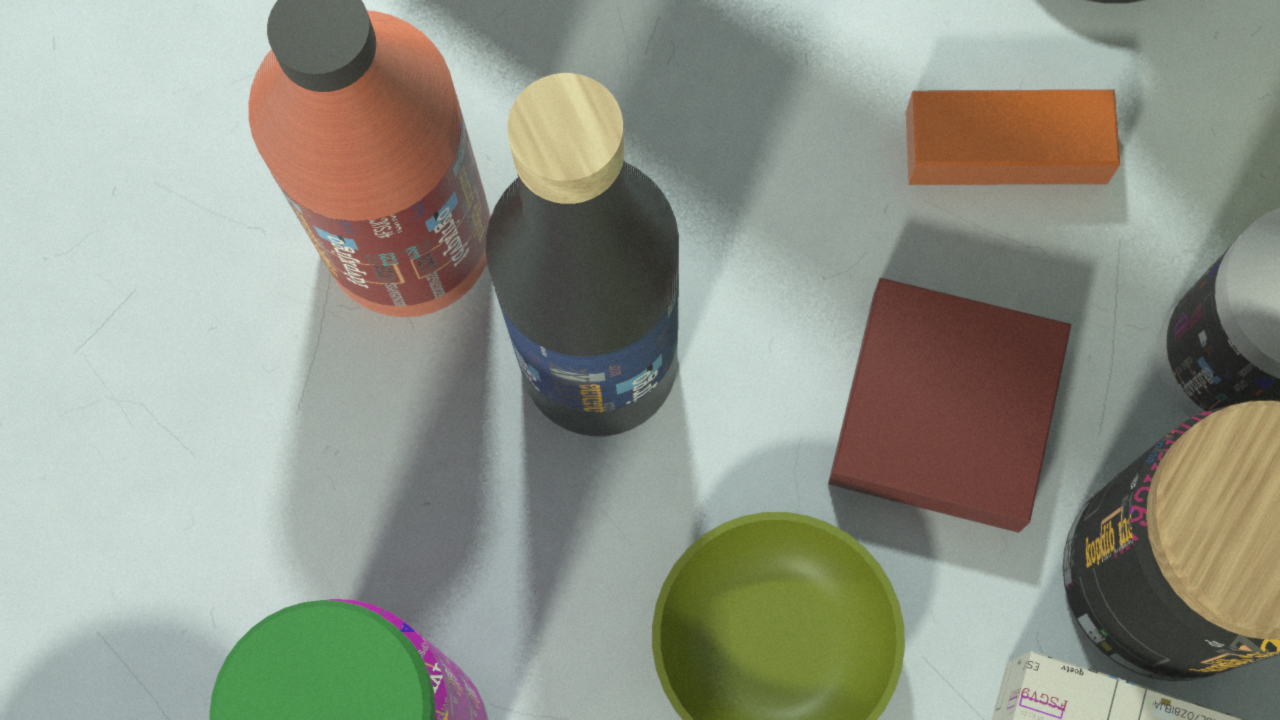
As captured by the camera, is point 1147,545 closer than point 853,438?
Yes

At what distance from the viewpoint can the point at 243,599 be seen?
662mm

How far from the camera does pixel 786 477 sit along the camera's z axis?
67.0 cm

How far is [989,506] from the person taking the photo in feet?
2.109

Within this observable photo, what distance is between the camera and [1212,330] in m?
0.613

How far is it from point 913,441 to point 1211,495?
13.3 centimetres

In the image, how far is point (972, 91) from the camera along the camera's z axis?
0.686 metres

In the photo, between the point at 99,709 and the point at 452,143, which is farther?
the point at 99,709

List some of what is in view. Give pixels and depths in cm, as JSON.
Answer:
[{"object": "box", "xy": [951, 405], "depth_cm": 65.3}]

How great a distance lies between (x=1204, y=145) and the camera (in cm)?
70.3

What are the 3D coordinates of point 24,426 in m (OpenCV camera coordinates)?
(-0.235, 0.025, 0.681)

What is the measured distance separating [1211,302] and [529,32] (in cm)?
28.7

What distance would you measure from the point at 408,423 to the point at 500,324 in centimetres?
5.2

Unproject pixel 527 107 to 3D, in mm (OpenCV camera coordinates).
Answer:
(-29, -66, 462)

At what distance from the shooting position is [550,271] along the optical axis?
51.9 cm

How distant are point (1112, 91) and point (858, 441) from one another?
171 millimetres

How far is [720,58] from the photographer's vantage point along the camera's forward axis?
2.348 ft

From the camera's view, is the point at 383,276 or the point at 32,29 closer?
the point at 383,276
